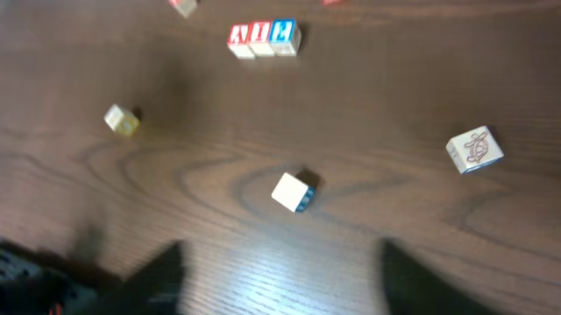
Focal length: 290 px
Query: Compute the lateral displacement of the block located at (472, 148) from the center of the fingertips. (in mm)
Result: Right: 168 millimetres
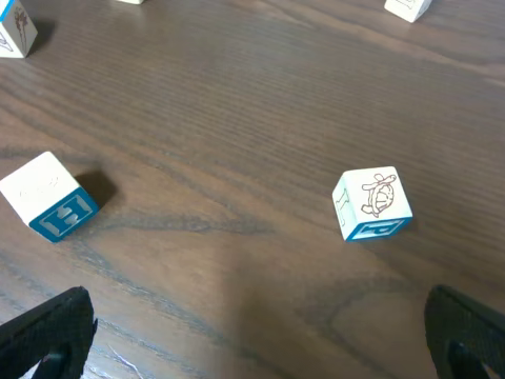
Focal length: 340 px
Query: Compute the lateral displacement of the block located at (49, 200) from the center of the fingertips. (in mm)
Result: Left: 101 millimetres
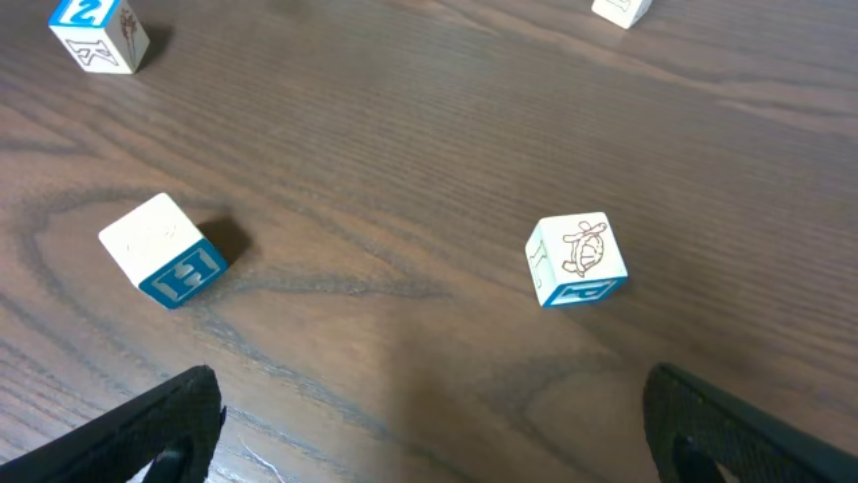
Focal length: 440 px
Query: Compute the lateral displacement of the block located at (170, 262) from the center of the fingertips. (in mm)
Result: Left: 99 millimetres
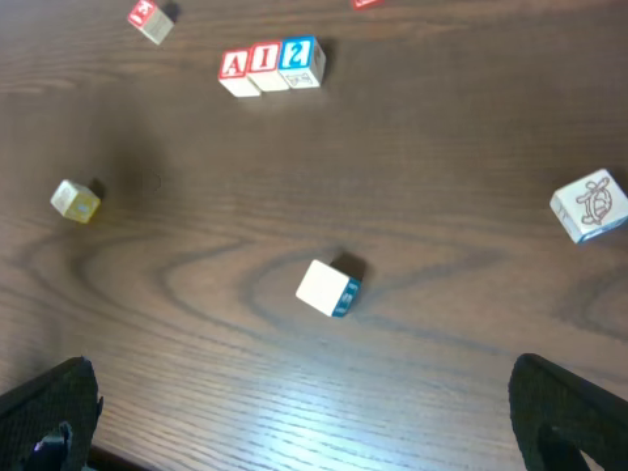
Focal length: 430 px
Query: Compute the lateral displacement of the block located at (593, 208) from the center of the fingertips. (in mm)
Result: Right: 170 millimetres
